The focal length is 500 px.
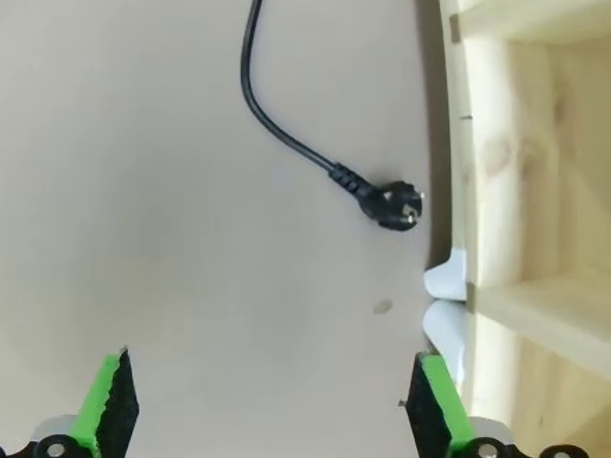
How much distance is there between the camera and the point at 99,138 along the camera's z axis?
32.3 cm

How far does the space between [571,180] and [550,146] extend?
0.108 feet

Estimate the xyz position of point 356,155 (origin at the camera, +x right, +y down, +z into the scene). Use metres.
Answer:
(0.039, -0.055, 0.371)

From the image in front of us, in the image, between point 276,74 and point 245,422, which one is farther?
point 245,422

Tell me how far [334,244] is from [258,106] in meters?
0.115

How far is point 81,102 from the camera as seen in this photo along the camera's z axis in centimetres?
31.6

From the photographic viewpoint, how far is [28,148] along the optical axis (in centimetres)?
31.0

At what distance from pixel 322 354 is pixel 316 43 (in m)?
0.234

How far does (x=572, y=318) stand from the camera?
257mm

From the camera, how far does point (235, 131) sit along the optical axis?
1.137 feet

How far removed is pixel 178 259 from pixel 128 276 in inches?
1.49

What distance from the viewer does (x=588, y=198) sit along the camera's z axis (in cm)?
35.1

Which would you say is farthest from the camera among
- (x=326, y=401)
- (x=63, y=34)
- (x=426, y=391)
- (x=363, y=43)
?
(x=326, y=401)

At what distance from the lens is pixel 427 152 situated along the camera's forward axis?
1.266 ft

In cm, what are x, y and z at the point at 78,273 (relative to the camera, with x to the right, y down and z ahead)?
(-15.9, 3.2, 33.0)

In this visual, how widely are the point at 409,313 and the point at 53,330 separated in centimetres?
27.6

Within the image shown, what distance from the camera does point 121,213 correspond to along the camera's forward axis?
0.333 meters

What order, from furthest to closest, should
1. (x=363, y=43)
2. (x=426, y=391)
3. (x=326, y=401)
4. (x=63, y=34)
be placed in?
(x=326, y=401) > (x=363, y=43) > (x=63, y=34) > (x=426, y=391)

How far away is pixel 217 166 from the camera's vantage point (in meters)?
0.347

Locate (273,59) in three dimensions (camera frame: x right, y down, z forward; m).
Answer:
(-0.021, -0.122, 0.347)

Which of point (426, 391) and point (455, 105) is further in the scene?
point (455, 105)

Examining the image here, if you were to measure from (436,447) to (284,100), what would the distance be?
11.23 inches
